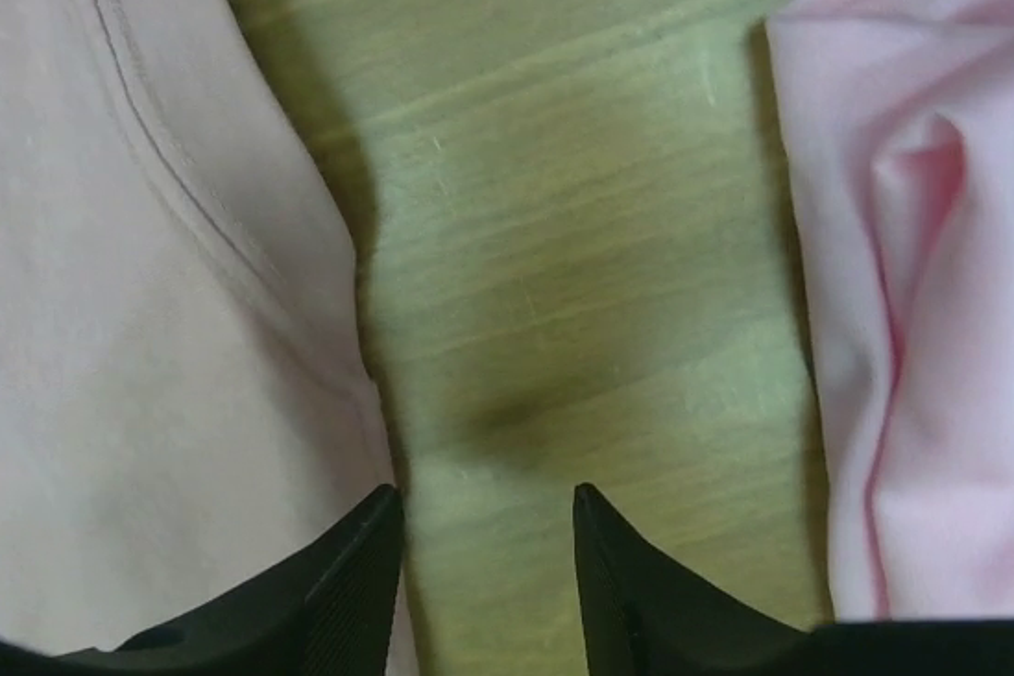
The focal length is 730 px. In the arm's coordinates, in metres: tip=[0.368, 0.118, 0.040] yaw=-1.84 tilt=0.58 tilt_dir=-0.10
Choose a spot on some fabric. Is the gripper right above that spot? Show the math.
Fabric: at (937, 80)
Spot straight below the gripper: (499, 457)
Gap right in the picture ≈ 0.078 m
Gap up in the picture ≈ 0.079 m
Picture right, in the arm's axes = (cos(yaw), sin(yaw)) = (cos(-1.84), sin(-1.84)) = (-0.266, -0.964)
Picture up, in the arm's axes = (-sin(yaw), cos(yaw)) = (0.964, -0.266)
Move = gap right × picture right + gap up × picture up = 0.078 × (-0.266, -0.964) + 0.079 × (0.964, -0.266) = (0.055, -0.096) m
Target = tip + move = (0.368, 0.118) + (0.055, -0.096) = (0.423, 0.022) m
Distance to move = √(0.055² + (-0.096)²) = 0.111 m
Lined up (within 0.02 m)? 0.111 ≥ 0.02, so no
